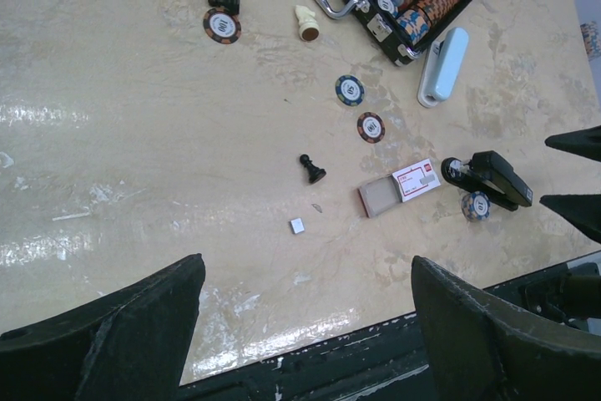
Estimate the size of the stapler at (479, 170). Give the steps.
Real size ≈ 13.1 cm
Endpoints: (451, 158), (532, 195)
Apparent size = √((532 - 451)² + (195 - 158)²) = 89 px
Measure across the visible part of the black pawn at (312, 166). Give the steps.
Real size ≈ 3.2 cm
Endpoints: (306, 154), (319, 180)
Apparent size = √((319 - 306)² + (180 - 154)²) = 29 px
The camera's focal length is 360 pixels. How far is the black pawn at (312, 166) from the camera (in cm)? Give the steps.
Depth = focal length × real size / apparent size = 360 × 3.2 / 29 = 39.7 cm
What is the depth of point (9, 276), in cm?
27.3
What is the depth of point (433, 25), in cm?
47.8
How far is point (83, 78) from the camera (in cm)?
31.5
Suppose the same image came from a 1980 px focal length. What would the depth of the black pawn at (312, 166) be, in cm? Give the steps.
Depth = focal length × real size / apparent size = 1980 × 3.2 / 29 = 218.5 cm
